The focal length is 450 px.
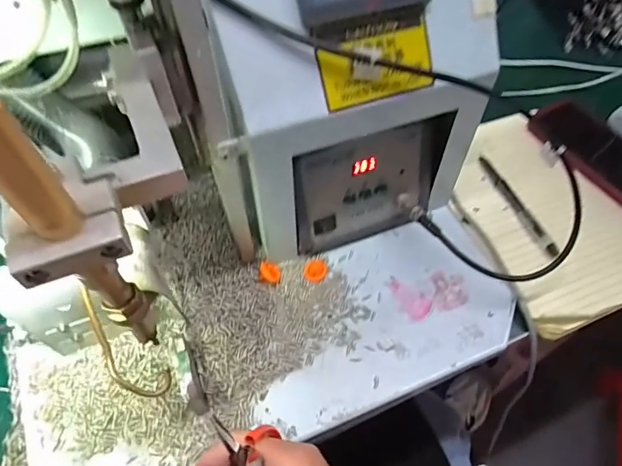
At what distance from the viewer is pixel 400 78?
1.008 feet

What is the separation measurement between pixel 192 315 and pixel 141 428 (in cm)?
9.0

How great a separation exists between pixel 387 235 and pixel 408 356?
0.120 metres

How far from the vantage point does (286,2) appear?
0.906 ft

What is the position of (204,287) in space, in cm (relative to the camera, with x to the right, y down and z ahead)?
(-8.9, 4.7, 38.7)

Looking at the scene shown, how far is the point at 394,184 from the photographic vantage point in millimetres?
401

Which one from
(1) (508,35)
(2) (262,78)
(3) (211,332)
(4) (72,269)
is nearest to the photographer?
(4) (72,269)

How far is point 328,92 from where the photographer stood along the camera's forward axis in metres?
0.294

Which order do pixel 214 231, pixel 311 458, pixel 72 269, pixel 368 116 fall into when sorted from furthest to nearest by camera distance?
1. pixel 214 231
2. pixel 368 116
3. pixel 311 458
4. pixel 72 269

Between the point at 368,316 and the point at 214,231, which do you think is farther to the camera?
the point at 214,231

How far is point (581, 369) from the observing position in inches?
41.41

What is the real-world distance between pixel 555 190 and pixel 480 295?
142mm

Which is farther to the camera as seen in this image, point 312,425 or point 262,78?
point 312,425

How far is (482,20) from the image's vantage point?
0.313 metres

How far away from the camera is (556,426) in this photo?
3.494ft

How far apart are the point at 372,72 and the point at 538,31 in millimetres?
459

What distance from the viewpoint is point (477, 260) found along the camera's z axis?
0.416 metres

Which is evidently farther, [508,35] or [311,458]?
[508,35]

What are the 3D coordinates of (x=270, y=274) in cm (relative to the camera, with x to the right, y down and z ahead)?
(-3.4, 3.7, 39.3)

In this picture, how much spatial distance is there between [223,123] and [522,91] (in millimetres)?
428

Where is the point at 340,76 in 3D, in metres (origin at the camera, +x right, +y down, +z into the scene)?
(0.019, -0.098, 0.295)

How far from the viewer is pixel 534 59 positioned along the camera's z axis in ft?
1.967

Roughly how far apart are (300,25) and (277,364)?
0.784 feet
